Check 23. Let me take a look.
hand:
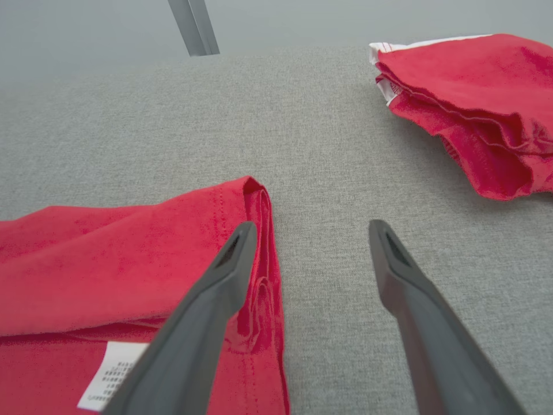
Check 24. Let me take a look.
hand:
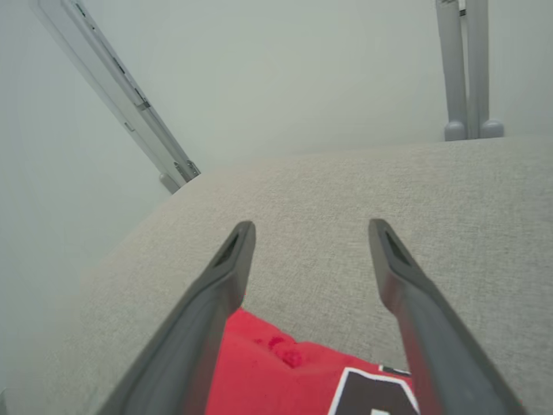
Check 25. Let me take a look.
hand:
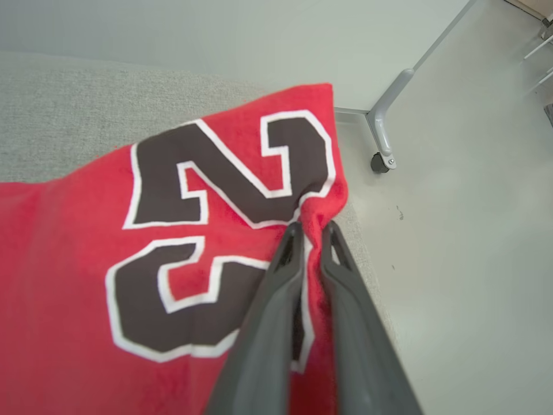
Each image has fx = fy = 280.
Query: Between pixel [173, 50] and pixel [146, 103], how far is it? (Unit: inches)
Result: 14.3
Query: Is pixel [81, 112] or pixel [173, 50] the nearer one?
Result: pixel [81, 112]
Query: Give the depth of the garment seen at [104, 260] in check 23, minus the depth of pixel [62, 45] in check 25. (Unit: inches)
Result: -13.2
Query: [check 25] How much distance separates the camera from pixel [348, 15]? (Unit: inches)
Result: 22.0
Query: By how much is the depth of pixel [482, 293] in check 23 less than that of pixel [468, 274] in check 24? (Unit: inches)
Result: 1.9
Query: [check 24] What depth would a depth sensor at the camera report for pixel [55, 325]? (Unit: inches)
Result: 15.6
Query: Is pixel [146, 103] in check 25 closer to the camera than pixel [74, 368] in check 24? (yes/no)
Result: Yes.
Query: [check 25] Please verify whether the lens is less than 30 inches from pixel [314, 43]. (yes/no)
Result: Yes.
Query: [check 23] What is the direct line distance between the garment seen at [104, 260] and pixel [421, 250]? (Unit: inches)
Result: 7.2
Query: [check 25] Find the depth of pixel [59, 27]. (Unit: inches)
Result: 18.7
